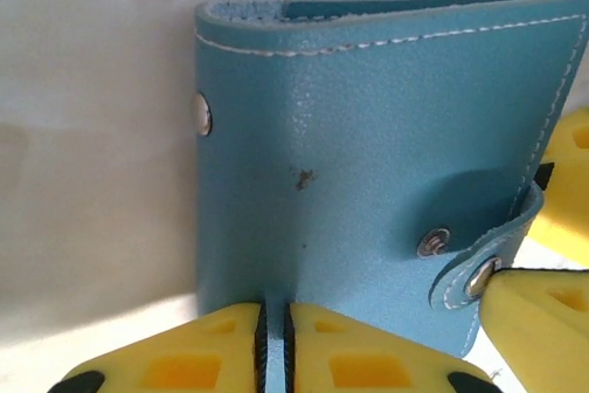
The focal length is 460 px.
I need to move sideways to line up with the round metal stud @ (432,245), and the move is 0.034 m right.
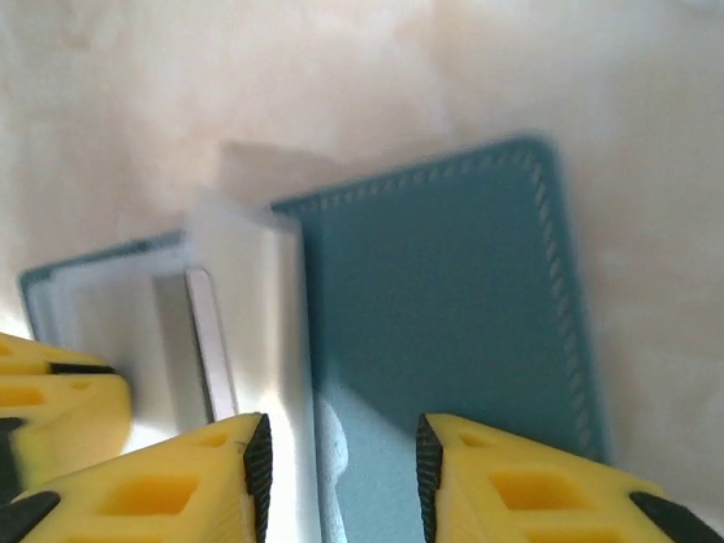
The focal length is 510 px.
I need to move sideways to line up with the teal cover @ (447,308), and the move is 0.019 m right.
